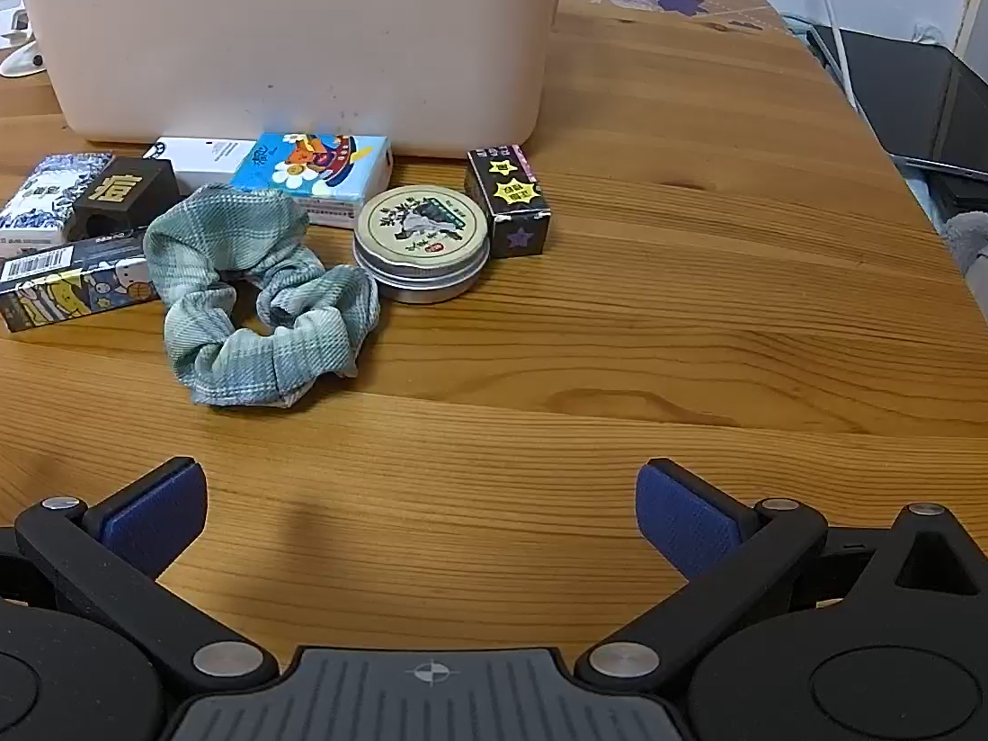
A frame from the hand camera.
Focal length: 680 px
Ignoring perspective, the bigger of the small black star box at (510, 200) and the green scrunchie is the green scrunchie.
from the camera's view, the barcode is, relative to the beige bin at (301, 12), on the left.
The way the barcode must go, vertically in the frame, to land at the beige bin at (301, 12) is up.
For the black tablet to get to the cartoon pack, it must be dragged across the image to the left.
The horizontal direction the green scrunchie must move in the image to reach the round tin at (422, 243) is right.
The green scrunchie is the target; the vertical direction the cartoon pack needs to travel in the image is down.
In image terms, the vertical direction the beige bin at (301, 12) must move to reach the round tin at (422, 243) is down.
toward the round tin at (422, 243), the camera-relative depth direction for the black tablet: closer
